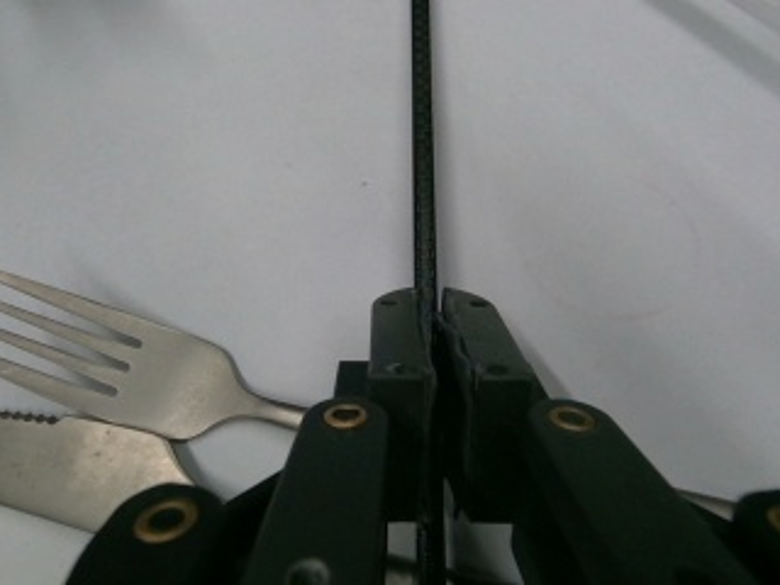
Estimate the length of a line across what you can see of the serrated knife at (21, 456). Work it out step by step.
True size ≈ 1.9 cm
Edge pixels: (10, 505), (31, 415)
Apparent size = √((31 − 10)² + (505 − 415)²) = 92 px
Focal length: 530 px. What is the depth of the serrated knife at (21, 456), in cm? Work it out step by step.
Depth = focal length × true size ÷ apparent size = 530 × 1.9 ÷ 92 = 10.9 cm
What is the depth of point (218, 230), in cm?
13.7
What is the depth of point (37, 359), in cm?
12.7
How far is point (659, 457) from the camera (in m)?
0.099
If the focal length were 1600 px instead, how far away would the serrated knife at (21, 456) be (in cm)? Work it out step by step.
Depth = focal length × true size ÷ apparent size = 1600 × 1.9 ÷ 92 = 33.0 cm
